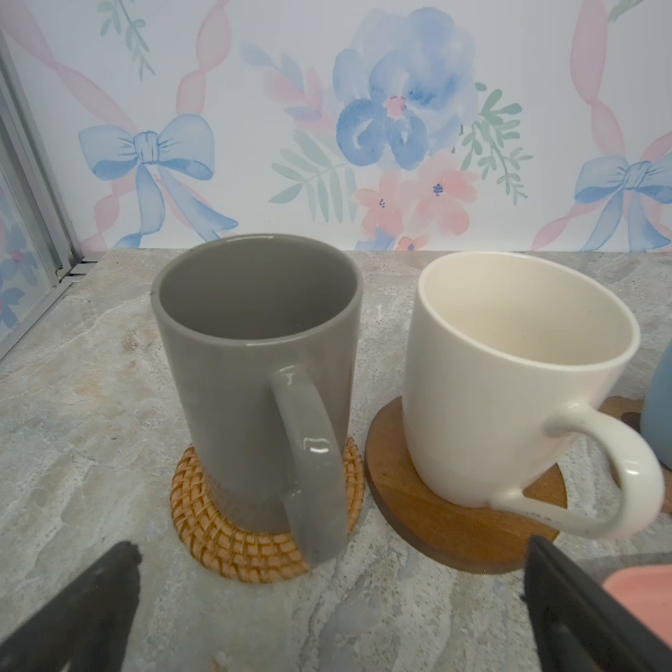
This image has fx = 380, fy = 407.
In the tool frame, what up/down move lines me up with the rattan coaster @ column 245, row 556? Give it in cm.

7.5 cm down.

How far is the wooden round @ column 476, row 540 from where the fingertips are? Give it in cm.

11.7 cm.

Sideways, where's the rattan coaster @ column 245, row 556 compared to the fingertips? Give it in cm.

3.7 cm to the left.

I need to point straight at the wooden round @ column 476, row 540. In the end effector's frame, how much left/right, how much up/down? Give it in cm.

7.2 cm to the right, then 7.2 cm down.

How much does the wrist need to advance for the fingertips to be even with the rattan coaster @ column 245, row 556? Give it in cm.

5.2 cm.

